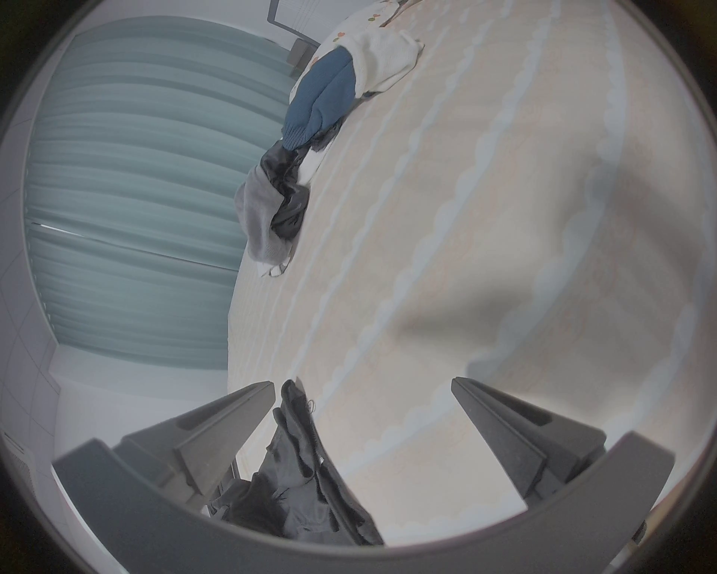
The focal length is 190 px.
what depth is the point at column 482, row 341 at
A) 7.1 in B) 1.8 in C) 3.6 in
C
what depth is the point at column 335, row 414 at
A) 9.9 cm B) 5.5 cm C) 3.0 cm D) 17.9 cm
D
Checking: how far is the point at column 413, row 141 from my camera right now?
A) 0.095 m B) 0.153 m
B
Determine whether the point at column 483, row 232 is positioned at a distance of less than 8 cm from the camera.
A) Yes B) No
B
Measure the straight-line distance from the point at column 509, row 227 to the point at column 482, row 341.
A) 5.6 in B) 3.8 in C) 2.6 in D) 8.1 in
C
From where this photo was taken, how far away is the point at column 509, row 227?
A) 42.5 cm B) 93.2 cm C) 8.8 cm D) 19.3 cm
C
